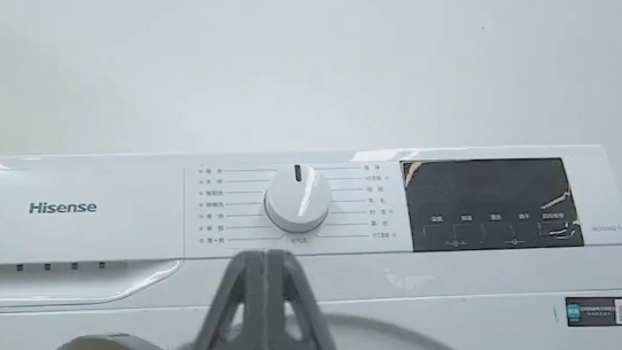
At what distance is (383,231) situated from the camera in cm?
48.8

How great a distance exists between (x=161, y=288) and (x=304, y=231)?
12.9 cm

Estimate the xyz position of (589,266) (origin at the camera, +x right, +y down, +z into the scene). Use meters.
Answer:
(0.240, 0.080, 0.495)

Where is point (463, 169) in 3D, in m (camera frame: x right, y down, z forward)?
(0.136, -0.004, 0.521)

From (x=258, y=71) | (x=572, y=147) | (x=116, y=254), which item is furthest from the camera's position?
(x=258, y=71)

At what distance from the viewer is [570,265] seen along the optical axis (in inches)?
19.45

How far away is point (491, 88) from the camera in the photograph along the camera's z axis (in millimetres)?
993

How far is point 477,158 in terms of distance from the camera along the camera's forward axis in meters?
0.53

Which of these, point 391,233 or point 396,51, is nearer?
point 391,233

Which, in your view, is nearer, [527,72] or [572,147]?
[572,147]

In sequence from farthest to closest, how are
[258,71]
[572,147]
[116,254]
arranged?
[258,71] > [572,147] > [116,254]

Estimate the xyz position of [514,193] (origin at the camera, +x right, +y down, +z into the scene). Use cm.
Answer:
(18.0, 1.8, 51.5)

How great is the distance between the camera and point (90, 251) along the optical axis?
455 millimetres

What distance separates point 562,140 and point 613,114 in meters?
0.10

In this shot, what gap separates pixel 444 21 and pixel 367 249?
2.114 feet

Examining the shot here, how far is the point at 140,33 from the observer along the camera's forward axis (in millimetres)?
966

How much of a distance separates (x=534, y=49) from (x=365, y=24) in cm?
29.2

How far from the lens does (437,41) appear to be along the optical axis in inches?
39.39

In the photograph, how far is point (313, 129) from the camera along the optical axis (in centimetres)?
96.1

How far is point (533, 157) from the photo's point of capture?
0.53 m

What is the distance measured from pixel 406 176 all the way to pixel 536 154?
0.12 meters

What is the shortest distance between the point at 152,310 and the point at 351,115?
0.60m

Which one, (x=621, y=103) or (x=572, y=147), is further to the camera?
(x=621, y=103)
